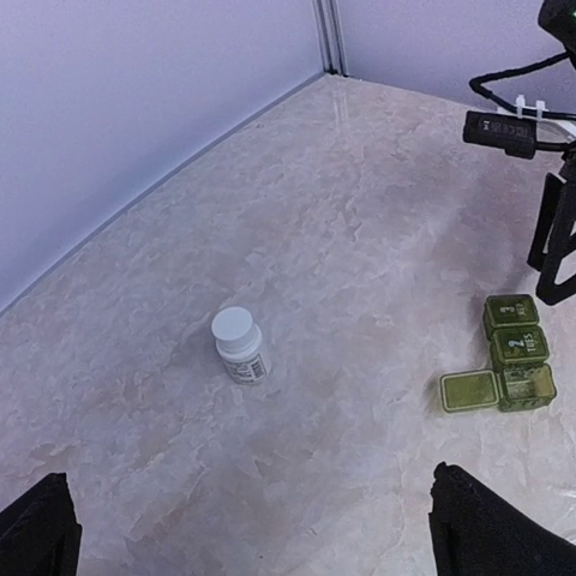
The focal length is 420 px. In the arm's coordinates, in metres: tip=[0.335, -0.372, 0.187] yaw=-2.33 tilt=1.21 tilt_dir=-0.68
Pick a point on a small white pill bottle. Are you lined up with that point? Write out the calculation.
Small white pill bottle: pixel (237, 333)
Spot straight below the gripper: (315, 563)
Gap right in the image ≈ -0.033 m
Gap up in the image ≈ 0.142 m
Image right, in the arm's axes = (cos(yaw), sin(yaw)) = (cos(-2.33), sin(-2.33)) = (-0.688, -0.725)
Image up, in the arm's axes = (-sin(yaw), cos(yaw)) = (0.725, -0.688)
Move = gap right · image right + gap up · image up = -0.033 · (-0.688, -0.725) + 0.142 · (0.725, -0.688) = (0.126, -0.074) m
Goal = tip + move = (0.335, -0.372) + (0.126, -0.074) = (0.461, -0.446) m
Length of the move = √(0.126² + (-0.074)²) = 0.146 m
Lined up (within 0.02 m)? 0.146 ≥ 0.02, so no
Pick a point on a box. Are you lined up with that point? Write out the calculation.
Box: pixel (527, 387)
Spot straight below the gripper: (315, 563)
Gap right in the image ≈ 0.156 m
Gap up in the image ≈ 0.084 m
Image right, in the arm's axes = (cos(yaw), sin(yaw)) = (cos(-2.33), sin(-2.33)) = (-0.688, -0.725)
Image up, in the arm's axes = (-sin(yaw), cos(yaw)) = (0.725, -0.688)
Move = gap right · image right + gap up · image up = 0.156 · (-0.688, -0.725) + 0.084 · (0.725, -0.688) = (-0.046, -0.171) m
Goal = tip + move = (0.335, -0.372) + (-0.046, -0.171) = (0.289, -0.543) m
Length of the move = √((-0.046)² + (-0.171)²) = 0.177 m
Lined up (within 0.02 m)? 0.177 ≥ 0.02, so no
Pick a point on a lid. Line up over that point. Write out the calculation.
Lid: pixel (468, 390)
Spot straight below the gripper: (315, 563)
Gap right in the image ≈ 0.116 m
Gap up in the image ≈ 0.093 m
Image right, in the arm's axes = (cos(yaw), sin(yaw)) = (cos(-2.33), sin(-2.33)) = (-0.688, -0.725)
Image up, in the arm's axes = (-sin(yaw), cos(yaw)) = (0.725, -0.688)
Move = gap right · image right + gap up · image up = 0.116 · (-0.688, -0.725) + 0.093 · (0.725, -0.688) = (-0.012, -0.148) m
Goal = tip + move = (0.335, -0.372) + (-0.012, -0.148) = (0.323, -0.520) m
Length of the move = √((-0.012)² + (-0.148)²) = 0.148 m
Lined up before moving (within 0.02 m)? 0.148 ≥ 0.02, so no
